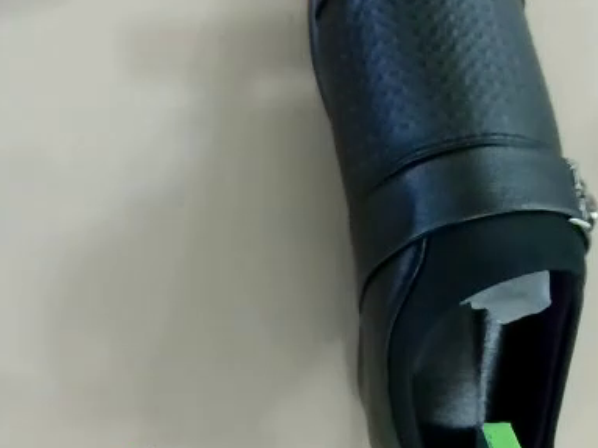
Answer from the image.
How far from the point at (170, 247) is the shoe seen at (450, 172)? Just about 4.7 inches.
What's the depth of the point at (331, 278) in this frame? About 9.5 inches.
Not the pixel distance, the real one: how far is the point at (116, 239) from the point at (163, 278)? It comes to 1.0 inches.
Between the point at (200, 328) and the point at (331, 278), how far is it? It's about 2.4 inches.
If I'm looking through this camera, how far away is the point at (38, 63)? Close to 7.9 inches.
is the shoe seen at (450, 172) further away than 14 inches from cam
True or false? false
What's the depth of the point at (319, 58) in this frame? 8.0 inches.
